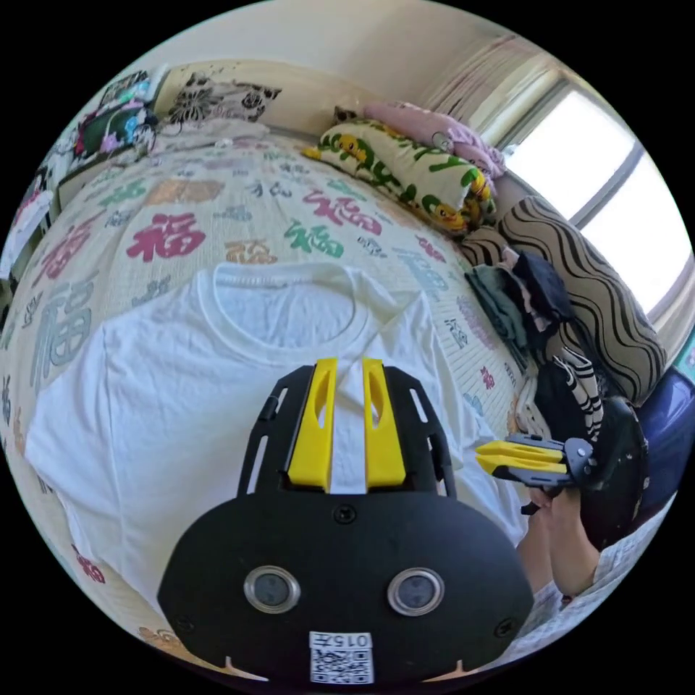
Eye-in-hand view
Q1. Would you say the spot at pixel <199, 224> or the spot at pixel <515, 266> is farther from the camera?
A1. spot at pixel <515, 266>

Q2. Quick one: depth of the spot at pixel <195, 366> in mm? Just the number.
A2. 159

Q3. I want to know how far the spot at pixel <267, 270> is from the camera. Use mm. Just the number.
A3. 230

Q4. I'd like the distance from the camera to the spot at pixel <397, 451>. Use mm. Just the number.
A4. 68

Q5. Checking: how far is the spot at pixel <274, 351> from my camera right now in mm? Just the number.
A5. 200

